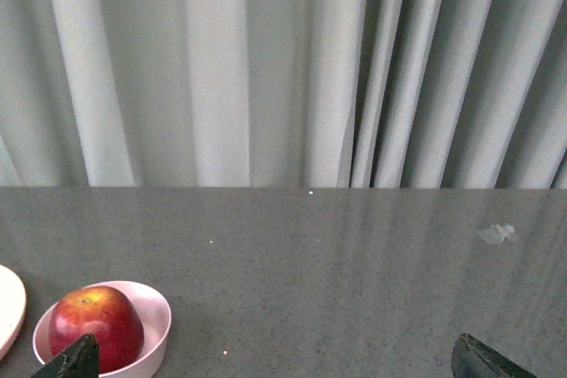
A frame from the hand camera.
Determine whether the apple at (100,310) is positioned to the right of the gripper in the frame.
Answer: no
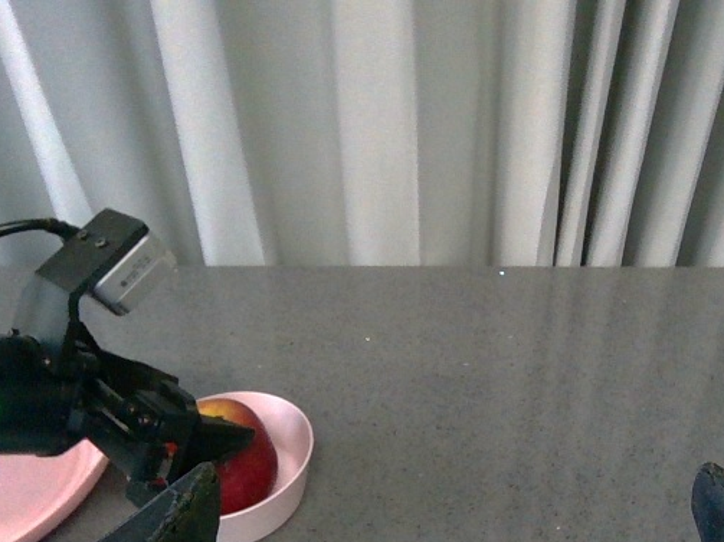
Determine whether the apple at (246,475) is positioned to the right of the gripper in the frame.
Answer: no
